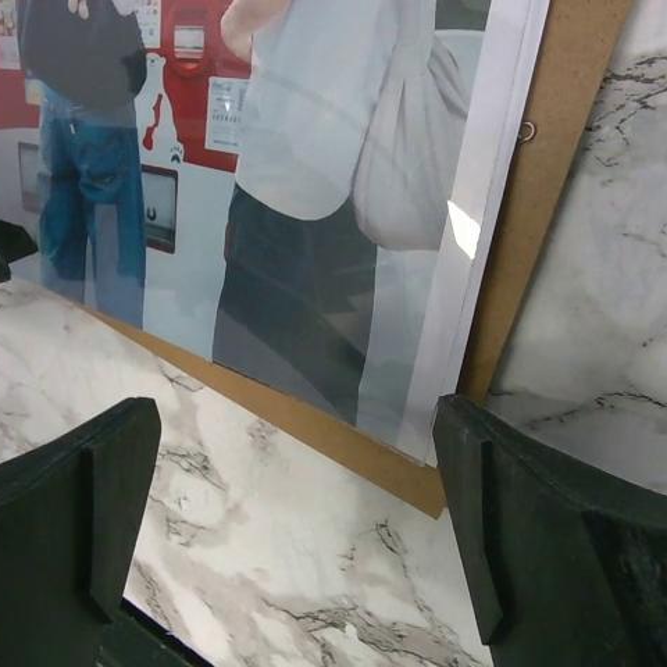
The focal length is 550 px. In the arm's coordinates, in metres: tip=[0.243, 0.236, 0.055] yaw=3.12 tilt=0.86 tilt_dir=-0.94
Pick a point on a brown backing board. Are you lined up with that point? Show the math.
Brown backing board: pixel (584, 28)
Spot straight below the gripper: (360, 377)
Offset right in the picture ≈ 0.058 m
Offset up in the picture ≈ 0.092 m
Picture right, in the arm's axes = (cos(yaw), sin(yaw)) = (cos(3.12), sin(3.12)) = (-1.000, 0.022)
Picture up, in the arm's axes = (-sin(yaw), cos(yaw)) = (-0.022, -1.000)
Move = offset right * picture right + offset up * picture up = 0.058 * (-1.000, 0.022) + 0.092 * (-0.022, -1.000) = (-0.060, -0.091) m
New position = tip + move = (0.243, 0.236) + (-0.060, -0.091) = (0.183, 0.145) m
Length of the move = sqrt((-0.060)^2 + (-0.091)^2) = 0.109 m
Lined up (within 0.02 m)? 0.109 >= 0.02, so no
